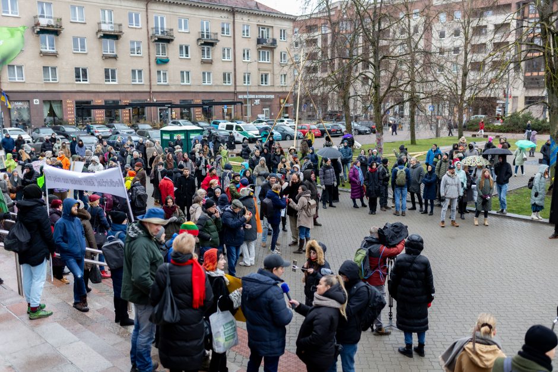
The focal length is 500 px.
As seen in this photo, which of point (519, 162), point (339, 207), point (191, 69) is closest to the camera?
point (339, 207)

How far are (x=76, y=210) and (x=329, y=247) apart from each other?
6.92m

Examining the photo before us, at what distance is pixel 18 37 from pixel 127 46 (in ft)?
103

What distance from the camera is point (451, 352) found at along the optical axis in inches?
197

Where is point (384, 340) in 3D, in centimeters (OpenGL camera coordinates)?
(161, -235, -752)

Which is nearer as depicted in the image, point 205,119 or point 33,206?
point 33,206

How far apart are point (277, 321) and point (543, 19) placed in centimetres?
1534

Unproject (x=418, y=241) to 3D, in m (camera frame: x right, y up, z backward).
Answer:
(1.89, -0.75, -6.69)

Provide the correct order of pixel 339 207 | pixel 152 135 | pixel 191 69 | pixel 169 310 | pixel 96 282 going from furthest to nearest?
pixel 191 69 > pixel 152 135 > pixel 339 207 > pixel 96 282 > pixel 169 310

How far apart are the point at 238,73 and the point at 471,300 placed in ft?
186

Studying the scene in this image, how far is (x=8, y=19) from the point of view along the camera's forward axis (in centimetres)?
4553

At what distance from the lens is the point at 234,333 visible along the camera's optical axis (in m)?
5.77

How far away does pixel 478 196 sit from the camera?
47.5ft

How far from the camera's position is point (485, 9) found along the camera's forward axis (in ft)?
94.8

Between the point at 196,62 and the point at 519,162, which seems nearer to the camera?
the point at 519,162

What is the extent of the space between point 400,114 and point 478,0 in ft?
85.9

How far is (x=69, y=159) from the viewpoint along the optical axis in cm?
2112

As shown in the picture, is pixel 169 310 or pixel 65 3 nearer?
pixel 169 310

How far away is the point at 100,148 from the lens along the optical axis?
833 inches

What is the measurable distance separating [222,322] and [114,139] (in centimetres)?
2961

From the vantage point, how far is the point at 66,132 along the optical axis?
38.5 meters

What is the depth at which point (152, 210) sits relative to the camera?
18.0 feet

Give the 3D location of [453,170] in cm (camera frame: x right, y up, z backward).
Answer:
(499, 44, -1414)
